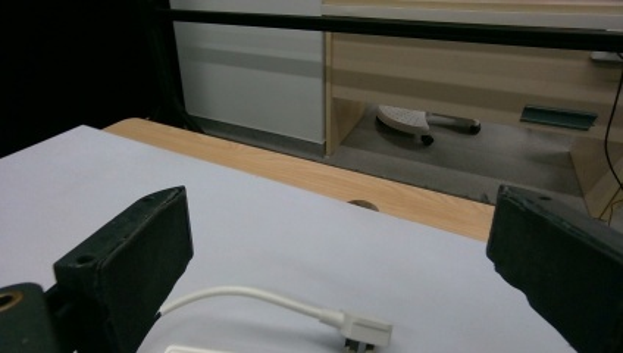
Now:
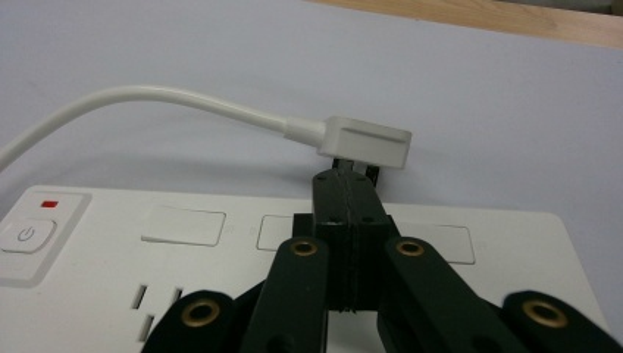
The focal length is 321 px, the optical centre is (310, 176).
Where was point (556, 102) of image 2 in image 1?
[486, 293]
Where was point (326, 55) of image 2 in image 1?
[340, 243]
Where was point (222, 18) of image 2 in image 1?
[268, 205]
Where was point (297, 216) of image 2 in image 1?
out of view
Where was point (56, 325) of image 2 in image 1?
out of view
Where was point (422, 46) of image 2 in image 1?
[402, 240]
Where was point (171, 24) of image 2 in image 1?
[233, 207]
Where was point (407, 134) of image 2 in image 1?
[390, 327]
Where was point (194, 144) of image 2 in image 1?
[256, 312]
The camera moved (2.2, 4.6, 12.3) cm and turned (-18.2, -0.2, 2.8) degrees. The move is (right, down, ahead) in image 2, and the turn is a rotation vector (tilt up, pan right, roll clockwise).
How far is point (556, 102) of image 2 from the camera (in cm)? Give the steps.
In image 1: (486, 293)
Lens distortion: small
With the camera's turn undone = (486, 293) rotated by (18.2, 0.2, -2.8) degrees = (480, 178)
Parallax in x = 480 - 556 = -76 px
Pixels from centre = 480 - 310 = 170 px
Depth = (focal length · move right - pixels from centre · move ahead) / parallax = (321 · 2.2 - 170 · 12.3) / (-76) = (706.2 - 2091) / (-76) = -1384.8 / (-76) = 18.2 cm
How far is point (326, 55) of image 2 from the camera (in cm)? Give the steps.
In image 1: (340, 243)
Lens distortion: small
With the camera's turn undone = (340, 243) rotated by (18.2, 0.2, -2.8) degrees = (341, 138)
Parallax in y = 138 - 55 = 83 px
Pixels from centre = 138 - 176 = -38 px
Depth = (focal length · move down - pixels from centre · move ahead) / parallax = (321 · 4.6 - (-38) · 12.3) / 83 = (1476.6 - (-467.4)) / 83 = 1944 / 83 = 23.4 cm
